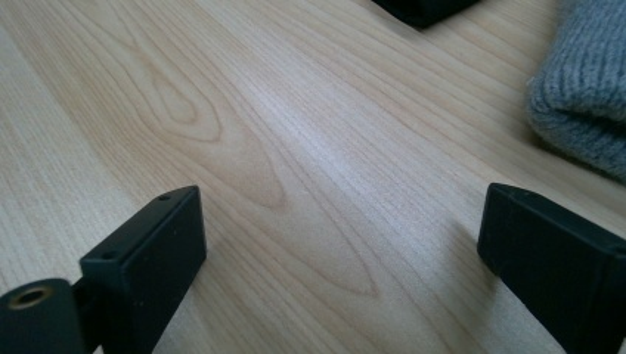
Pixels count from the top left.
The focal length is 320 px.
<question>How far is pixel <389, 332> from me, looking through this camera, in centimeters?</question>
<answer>8.9 centimeters</answer>
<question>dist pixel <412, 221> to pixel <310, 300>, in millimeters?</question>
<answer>41 millimeters</answer>
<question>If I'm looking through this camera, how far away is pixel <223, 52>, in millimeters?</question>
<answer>143 millimeters</answer>
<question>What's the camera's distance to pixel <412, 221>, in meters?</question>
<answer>0.105 meters</answer>
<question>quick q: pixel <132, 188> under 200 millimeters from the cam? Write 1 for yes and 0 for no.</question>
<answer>1</answer>
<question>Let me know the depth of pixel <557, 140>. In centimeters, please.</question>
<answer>10.9 centimeters</answer>
